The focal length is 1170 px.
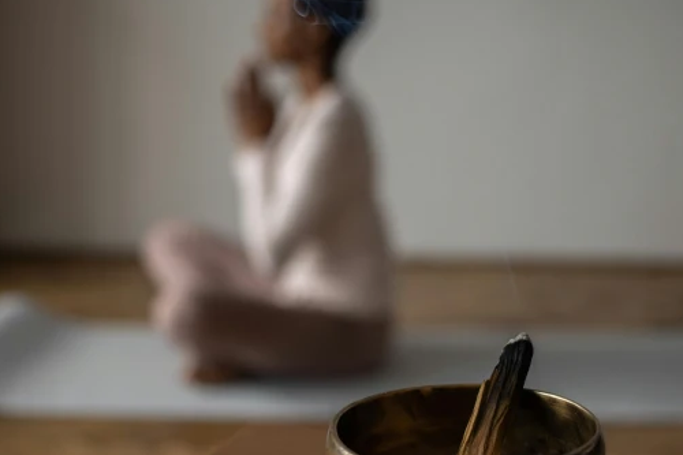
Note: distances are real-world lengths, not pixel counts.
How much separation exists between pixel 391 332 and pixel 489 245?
3.91 feet

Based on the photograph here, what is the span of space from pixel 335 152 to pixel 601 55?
1.45 m

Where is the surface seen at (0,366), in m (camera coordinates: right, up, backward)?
(-0.64, -0.26, -2.21)

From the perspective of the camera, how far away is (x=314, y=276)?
84.8 inches

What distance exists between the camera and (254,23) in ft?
11.0

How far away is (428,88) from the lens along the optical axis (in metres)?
3.33

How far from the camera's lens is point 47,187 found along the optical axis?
3.44 metres

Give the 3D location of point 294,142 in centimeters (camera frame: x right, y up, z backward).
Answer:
(-9, 16, -216)

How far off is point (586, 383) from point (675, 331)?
0.54 metres

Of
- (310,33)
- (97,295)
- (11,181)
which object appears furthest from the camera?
(11,181)

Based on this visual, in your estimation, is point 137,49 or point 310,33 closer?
point 310,33

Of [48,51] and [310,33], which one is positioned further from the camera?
[48,51]

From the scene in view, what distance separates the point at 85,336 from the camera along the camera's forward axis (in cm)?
247

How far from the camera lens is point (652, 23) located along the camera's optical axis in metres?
3.25

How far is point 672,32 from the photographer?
325 cm

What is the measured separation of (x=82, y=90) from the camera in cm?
338

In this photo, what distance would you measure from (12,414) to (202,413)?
32cm

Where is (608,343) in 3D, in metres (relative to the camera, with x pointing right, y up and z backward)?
(0.57, -0.25, -2.49)

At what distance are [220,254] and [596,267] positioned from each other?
1.31m

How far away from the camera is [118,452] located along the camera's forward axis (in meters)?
1.79

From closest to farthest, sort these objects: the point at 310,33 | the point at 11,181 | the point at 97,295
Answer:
the point at 310,33 < the point at 97,295 < the point at 11,181

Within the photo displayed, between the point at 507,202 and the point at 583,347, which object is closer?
the point at 583,347

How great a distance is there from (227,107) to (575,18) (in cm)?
101
